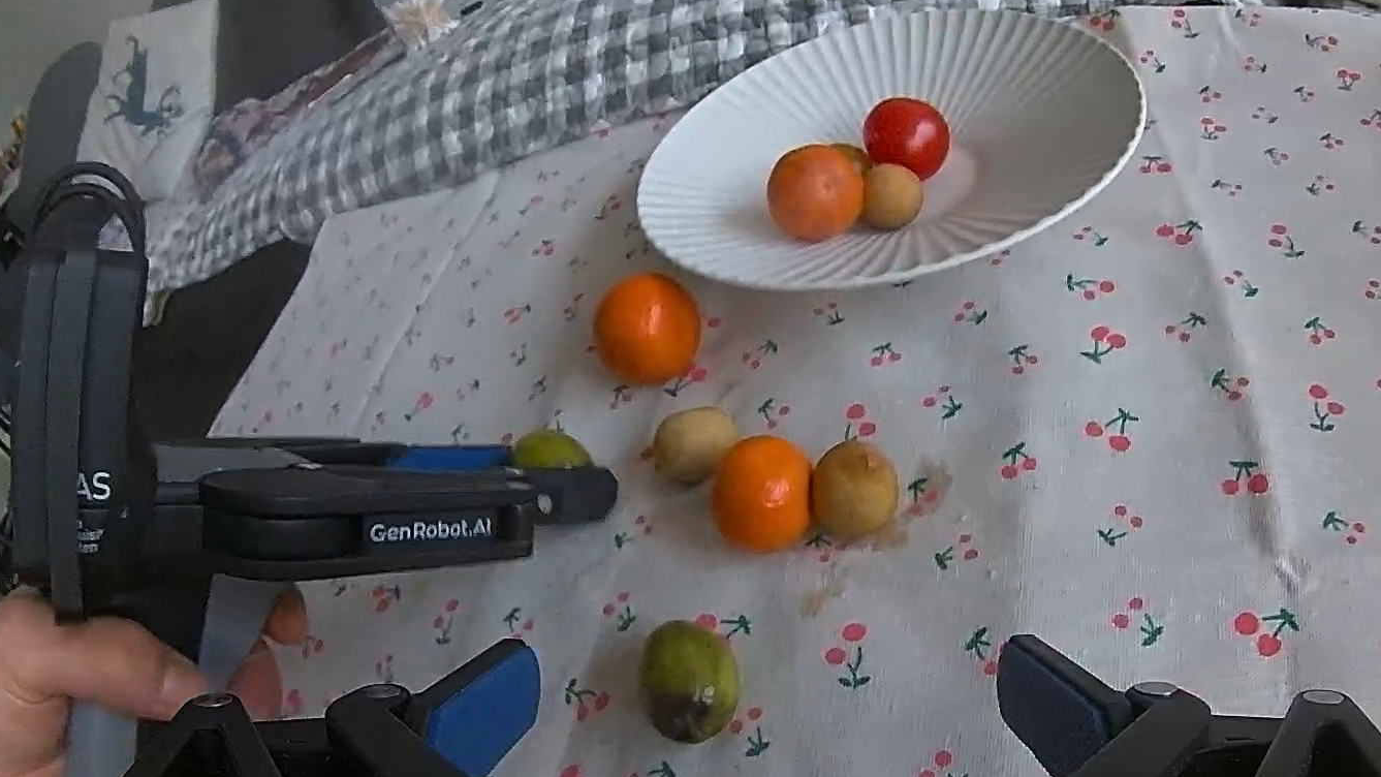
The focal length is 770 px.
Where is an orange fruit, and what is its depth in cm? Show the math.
Pixel: (761, 480)
Edge pixels: (760, 551), (762, 435)
Span in pixels = √((762 − 760)² + (551 − 435)²) = 116 px
Real span ≈ 3.3 cm
Depth = focal length × real span / span in pixels = 770 × 3.3 / 116 = 21.9 cm
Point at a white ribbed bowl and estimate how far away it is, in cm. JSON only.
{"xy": [1042, 107], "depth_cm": 29.3}
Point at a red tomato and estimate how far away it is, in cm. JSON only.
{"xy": [905, 131], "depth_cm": 29.5}
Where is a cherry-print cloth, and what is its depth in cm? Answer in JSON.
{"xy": [1261, 430], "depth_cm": 19.7}
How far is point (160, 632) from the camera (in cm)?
15.4
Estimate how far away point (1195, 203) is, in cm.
26.0
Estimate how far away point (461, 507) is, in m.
0.183
